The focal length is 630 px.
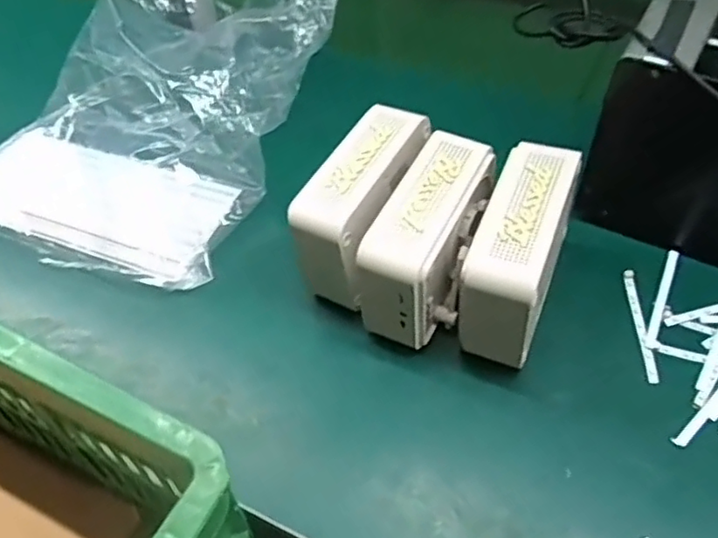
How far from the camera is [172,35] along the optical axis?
569mm

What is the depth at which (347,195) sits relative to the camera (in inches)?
15.99

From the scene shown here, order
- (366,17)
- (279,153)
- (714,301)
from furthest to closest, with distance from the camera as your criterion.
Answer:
(279,153) → (366,17) → (714,301)

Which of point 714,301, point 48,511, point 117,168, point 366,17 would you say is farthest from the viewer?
point 366,17

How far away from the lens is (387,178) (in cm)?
42.1

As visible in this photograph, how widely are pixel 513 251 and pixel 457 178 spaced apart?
0.219 feet

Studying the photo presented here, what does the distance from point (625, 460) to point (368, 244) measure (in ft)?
0.68

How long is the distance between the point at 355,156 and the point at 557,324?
7.10 inches

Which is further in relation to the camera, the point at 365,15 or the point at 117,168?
the point at 365,15

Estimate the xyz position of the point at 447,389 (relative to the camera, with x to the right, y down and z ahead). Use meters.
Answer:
(0.061, 0.083, 0.434)

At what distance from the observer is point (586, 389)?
1.344ft

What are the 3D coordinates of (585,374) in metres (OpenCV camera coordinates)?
(0.149, 0.069, 0.415)

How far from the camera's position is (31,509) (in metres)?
0.50

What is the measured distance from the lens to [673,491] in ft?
1.23

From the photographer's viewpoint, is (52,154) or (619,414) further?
(52,154)

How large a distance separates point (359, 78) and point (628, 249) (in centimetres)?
72.7

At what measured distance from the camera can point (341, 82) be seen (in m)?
1.12

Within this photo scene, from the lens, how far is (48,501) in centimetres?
50.7

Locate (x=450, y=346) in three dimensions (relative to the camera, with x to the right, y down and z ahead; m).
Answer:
(0.064, 0.054, 0.440)

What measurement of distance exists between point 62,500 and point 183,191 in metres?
0.27

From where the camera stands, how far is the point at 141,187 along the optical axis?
0.54 m

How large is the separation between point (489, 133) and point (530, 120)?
0.10 meters

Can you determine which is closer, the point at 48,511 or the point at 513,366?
the point at 513,366
